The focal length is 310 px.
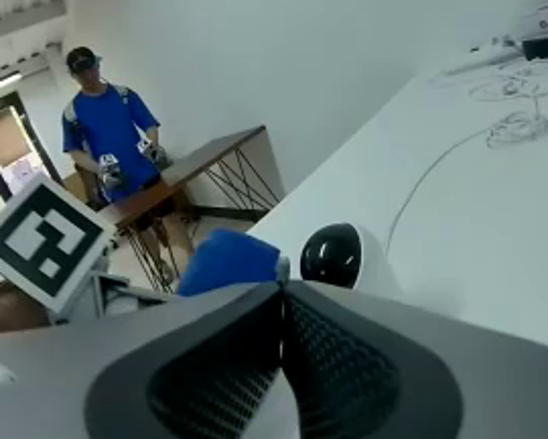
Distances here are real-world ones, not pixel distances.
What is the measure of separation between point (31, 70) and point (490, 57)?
4.987m

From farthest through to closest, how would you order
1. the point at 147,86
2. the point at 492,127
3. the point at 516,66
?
the point at 147,86 > the point at 516,66 > the point at 492,127

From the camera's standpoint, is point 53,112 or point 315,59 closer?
point 315,59

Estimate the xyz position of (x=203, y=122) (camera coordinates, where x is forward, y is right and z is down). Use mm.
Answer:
(1940, -474, -625)

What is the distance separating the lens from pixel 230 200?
2.344 m

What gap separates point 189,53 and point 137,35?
645 millimetres

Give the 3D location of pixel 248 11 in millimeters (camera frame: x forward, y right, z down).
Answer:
(1165, -127, -926)

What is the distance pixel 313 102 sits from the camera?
1.291m

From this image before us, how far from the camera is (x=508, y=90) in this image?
46.9 centimetres

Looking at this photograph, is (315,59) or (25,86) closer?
(315,59)

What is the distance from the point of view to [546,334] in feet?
0.568

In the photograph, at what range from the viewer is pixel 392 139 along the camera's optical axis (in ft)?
1.921

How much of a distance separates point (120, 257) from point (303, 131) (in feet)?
8.011

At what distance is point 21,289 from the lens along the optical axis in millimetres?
138

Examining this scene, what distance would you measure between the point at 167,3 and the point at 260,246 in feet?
6.026

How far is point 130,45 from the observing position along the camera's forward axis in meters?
1.974

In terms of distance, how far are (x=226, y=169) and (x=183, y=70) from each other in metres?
0.705

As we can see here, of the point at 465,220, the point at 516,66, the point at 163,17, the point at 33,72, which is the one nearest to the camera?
the point at 465,220

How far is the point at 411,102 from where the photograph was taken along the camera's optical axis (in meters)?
0.710

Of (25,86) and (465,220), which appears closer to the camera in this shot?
(465,220)

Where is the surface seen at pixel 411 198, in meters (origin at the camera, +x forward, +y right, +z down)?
(0.398, 0.186, -0.023)

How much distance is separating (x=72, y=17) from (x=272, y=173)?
113.27 inches

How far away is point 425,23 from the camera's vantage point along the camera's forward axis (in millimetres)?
787
